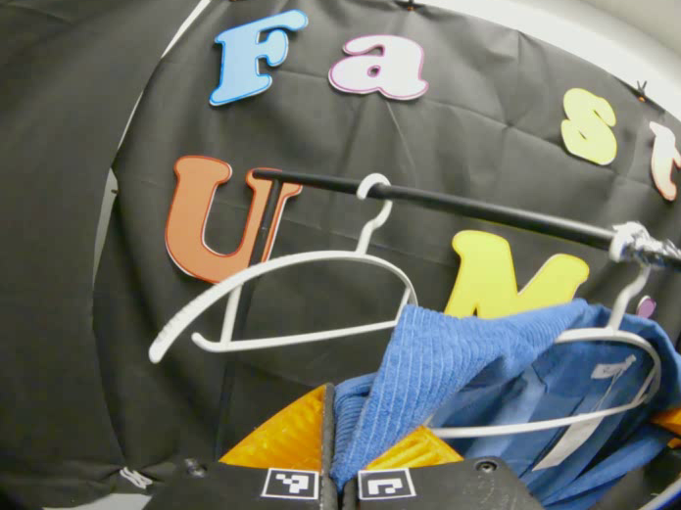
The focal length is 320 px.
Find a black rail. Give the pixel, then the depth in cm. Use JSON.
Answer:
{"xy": [502, 220], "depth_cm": 21.9}

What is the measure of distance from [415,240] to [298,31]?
655mm

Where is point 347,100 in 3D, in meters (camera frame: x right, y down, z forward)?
(0.014, -0.376, 0.596)

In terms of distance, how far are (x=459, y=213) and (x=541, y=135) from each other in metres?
0.534

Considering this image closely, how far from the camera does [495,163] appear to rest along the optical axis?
0.574m

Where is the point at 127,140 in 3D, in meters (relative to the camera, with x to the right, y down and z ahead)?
(-0.545, -0.328, 0.613)

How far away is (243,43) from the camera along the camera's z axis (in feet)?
1.955

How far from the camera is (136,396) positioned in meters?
0.674

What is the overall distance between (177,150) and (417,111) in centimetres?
55.3

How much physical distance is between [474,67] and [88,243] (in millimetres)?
1022

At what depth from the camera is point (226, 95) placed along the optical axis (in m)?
0.612

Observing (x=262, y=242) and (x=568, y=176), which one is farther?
(x=568, y=176)

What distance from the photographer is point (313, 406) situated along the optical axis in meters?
0.110

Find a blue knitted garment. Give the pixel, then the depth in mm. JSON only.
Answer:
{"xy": [462, 361], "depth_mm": 109}

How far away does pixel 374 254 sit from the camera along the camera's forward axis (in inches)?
23.35

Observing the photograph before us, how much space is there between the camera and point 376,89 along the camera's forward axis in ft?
1.914

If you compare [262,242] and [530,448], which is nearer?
[530,448]

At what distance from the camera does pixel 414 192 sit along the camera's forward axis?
10.39 inches

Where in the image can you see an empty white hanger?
(296, 292)

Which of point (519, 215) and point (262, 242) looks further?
point (262, 242)
